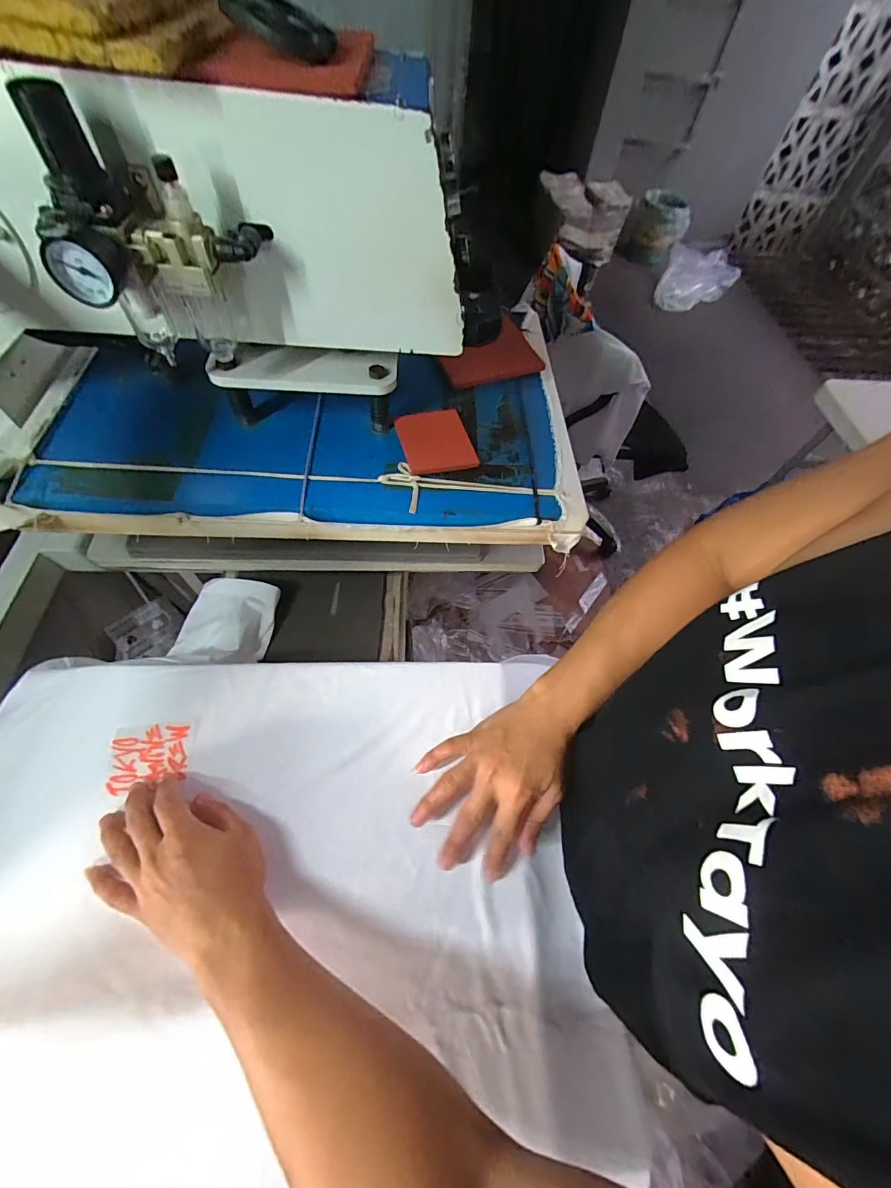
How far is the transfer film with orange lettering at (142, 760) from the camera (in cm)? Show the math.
Edge pixels: (108, 794), (189, 724)
True span ≈ 10.4 cm
Span in the image = √((189 − 108)² + (794 − 724)²) = 107 px
Focal length ≈ 420 px
Depth = focal length × true span / span in the image = 420 × 10.4 / 107 = 40.8 cm
